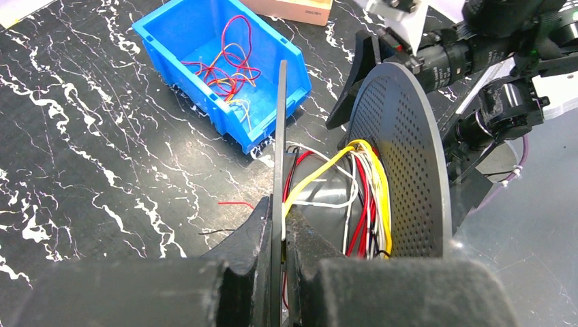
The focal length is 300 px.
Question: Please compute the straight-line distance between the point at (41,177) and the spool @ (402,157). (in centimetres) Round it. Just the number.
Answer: 53

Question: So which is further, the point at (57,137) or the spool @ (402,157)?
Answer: point at (57,137)

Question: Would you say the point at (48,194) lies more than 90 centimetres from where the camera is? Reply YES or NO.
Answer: NO

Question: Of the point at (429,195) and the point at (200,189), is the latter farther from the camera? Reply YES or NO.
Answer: YES

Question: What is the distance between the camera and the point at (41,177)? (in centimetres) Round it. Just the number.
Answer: 45

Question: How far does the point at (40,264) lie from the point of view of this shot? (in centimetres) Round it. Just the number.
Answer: 41

